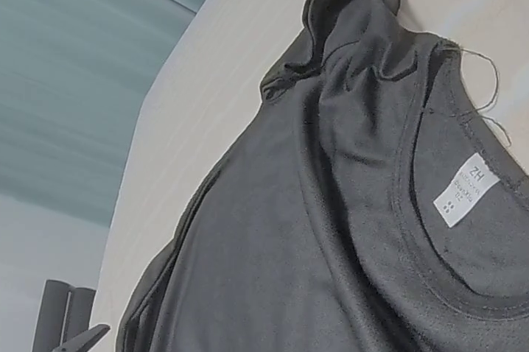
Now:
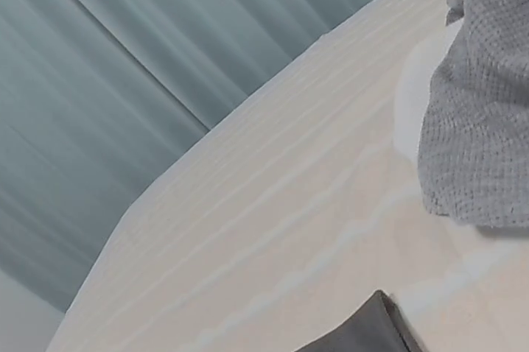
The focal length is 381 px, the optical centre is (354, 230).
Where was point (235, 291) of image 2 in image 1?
[258, 56]
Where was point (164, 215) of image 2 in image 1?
[187, 74]
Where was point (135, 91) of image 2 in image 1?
[123, 1]
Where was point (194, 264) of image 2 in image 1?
[226, 70]
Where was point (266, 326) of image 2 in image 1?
[280, 52]
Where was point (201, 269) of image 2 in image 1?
[232, 67]
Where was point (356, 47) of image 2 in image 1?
out of view
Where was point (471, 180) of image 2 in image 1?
out of view
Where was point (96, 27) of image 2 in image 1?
out of view
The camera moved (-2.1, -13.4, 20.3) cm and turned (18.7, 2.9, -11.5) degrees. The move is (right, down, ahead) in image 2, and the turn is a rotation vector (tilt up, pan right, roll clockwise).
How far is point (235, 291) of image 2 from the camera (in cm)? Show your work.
Match in image 1: (258, 56)
Lens distortion: too large to triangulate
Depth: about 28.7 cm
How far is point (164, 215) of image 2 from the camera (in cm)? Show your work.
Match in image 1: (187, 74)
Lens distortion: too large to triangulate
Depth: about 67.7 cm
